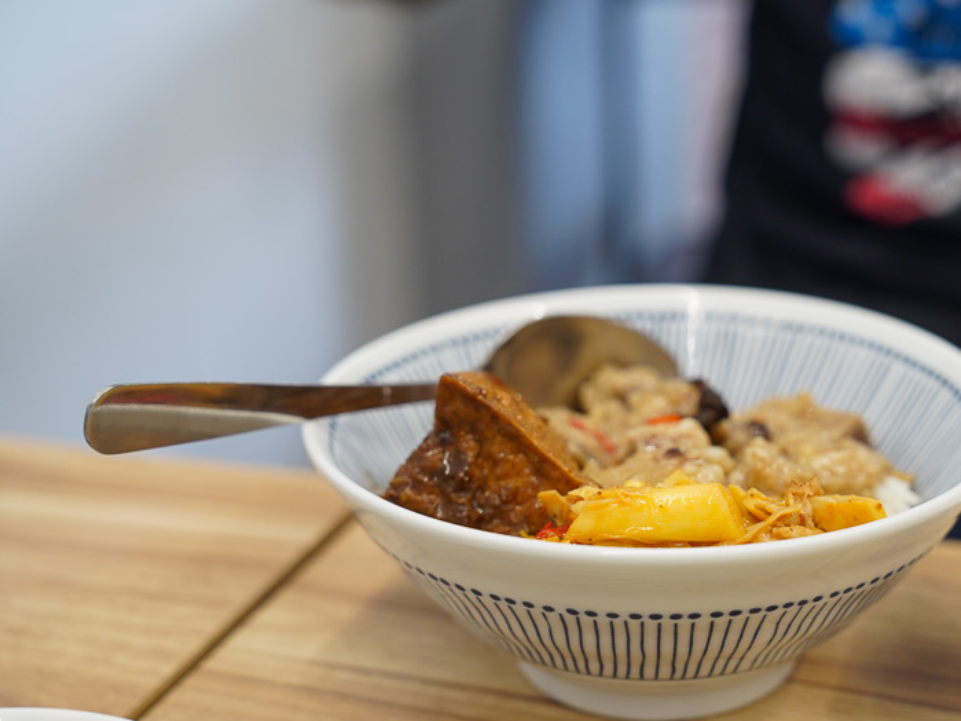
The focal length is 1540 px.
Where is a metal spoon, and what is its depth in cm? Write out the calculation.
Pixel: (266, 406)
Edges: (88, 427), (661, 348)
Span in pixels = √((661 - 88)² + (427 - 348)²) = 578 px
Physical span ≈ 15.8 cm
Depth = focal length · physical span / span in pixels = 1540 · 15.8 / 578 = 42.1 cm
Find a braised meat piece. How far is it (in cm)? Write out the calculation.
Pixel: (485, 460)
Edges: (409, 457), (576, 465)
Span in pixels = √((576 - 409)² + (465 - 457)²) = 167 px
Physical span ≈ 4.4 cm
Depth = focal length · physical span / span in pixels = 1540 · 4.4 / 167 = 40.6 cm
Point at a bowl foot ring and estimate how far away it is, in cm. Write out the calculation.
Pixel: (656, 694)
Edges: (538, 688), (785, 680)
Span in pixels = √((785 - 538)² + (688 - 680)²) = 247 px
Physical span ≈ 6.6 cm
Depth = focal length · physical span / span in pixels = 1540 · 6.6 / 247 = 41.1 cm
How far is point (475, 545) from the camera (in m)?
0.359
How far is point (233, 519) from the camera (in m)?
0.520
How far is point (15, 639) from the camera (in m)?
0.447
